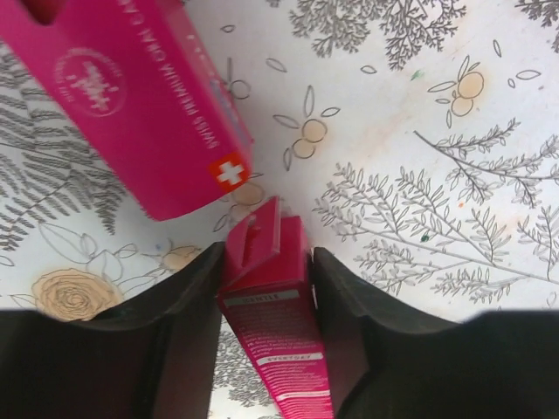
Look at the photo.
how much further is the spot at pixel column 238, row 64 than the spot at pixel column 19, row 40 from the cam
The spot at pixel column 238, row 64 is 3.9 centimeters farther back.
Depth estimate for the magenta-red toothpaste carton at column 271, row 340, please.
The camera is 13.2 centimeters from the magenta-red toothpaste carton at column 271, row 340.
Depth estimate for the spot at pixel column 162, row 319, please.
Roughly 6.9 centimeters from the viewpoint.
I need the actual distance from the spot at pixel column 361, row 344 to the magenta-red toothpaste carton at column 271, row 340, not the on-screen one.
About 6.8 centimeters.
